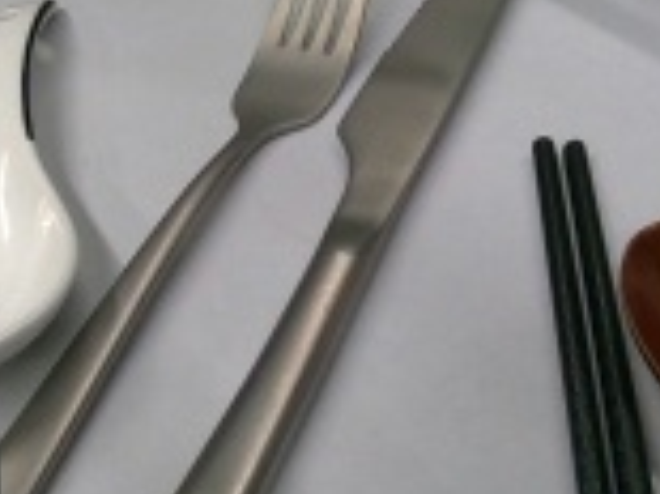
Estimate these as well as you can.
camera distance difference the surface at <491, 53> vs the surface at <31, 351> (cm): 4
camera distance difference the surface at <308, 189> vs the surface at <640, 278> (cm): 4
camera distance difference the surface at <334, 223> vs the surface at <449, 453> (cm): 3
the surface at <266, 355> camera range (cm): 16
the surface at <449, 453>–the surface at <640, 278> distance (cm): 4
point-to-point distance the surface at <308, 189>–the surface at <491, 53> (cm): 5
